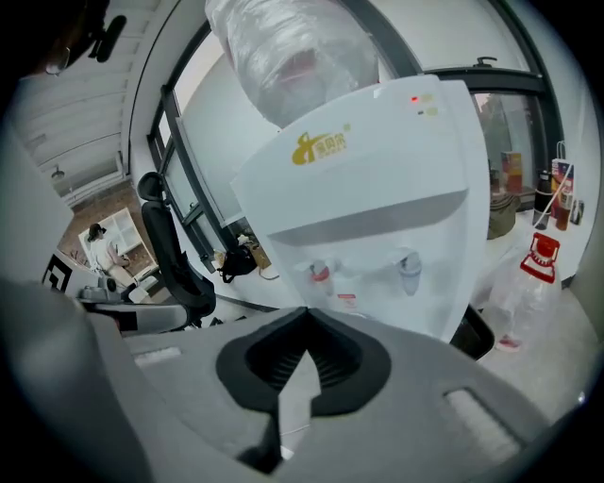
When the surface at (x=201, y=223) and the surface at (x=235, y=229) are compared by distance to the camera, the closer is the surface at (x=235, y=229).
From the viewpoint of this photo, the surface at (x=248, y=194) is 7.3 inches away.
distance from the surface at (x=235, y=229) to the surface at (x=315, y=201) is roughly 55.3 inches
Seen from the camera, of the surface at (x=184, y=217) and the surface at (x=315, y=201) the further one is the surface at (x=184, y=217).
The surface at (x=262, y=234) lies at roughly 8.4 inches from the camera.
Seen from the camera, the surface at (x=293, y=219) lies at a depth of 6.8 inches.
